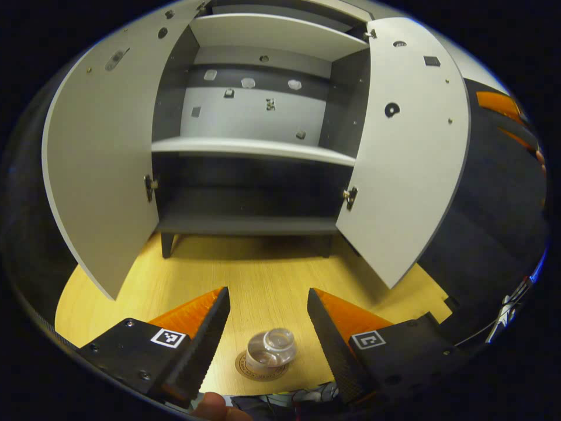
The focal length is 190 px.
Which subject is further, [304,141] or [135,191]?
[304,141]

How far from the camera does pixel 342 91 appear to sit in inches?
17.72

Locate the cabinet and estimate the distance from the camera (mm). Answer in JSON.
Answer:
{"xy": [255, 145], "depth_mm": 351}

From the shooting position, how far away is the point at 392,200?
0.284 meters

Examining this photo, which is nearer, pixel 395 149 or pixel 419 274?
pixel 395 149

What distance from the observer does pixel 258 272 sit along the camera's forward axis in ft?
1.399

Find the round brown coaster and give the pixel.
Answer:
[246, 371]

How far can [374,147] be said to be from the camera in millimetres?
330

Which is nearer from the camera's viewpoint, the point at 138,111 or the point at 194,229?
the point at 138,111

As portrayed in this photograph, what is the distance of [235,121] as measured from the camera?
0.534 m

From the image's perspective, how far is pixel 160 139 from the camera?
1.153 feet

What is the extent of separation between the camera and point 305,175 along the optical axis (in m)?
0.656

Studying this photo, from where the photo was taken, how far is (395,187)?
27.9cm

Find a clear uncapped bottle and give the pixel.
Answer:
[271, 348]

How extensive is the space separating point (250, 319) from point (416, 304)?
1.399 feet

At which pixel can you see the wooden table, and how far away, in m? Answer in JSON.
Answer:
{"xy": [249, 280], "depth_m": 0.397}

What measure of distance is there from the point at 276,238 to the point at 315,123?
0.464 meters

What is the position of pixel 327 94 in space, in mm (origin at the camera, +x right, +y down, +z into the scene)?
(173, -470, 533)

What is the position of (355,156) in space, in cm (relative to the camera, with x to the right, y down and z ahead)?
(18.8, -15.1, 42.3)

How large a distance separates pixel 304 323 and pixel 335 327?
28.3 cm

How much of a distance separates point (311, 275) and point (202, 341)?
1.319ft
